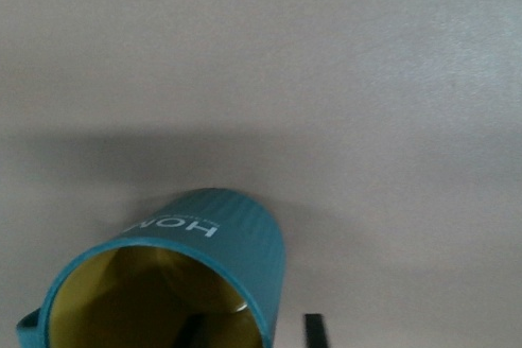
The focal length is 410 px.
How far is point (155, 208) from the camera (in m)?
0.226
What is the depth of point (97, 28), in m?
0.210
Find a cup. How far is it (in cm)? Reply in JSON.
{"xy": [207, 256], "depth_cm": 12.6}
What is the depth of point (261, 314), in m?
0.127
